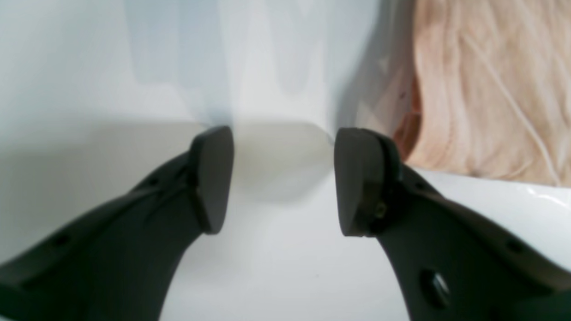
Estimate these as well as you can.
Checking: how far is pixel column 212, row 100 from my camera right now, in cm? 11.4 cm
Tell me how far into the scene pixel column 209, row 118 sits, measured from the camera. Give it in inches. 4.5 in
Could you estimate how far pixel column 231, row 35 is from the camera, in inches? 4.3 in
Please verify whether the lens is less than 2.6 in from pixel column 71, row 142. no
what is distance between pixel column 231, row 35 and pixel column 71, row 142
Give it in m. 0.089 m
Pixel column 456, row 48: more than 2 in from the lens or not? yes
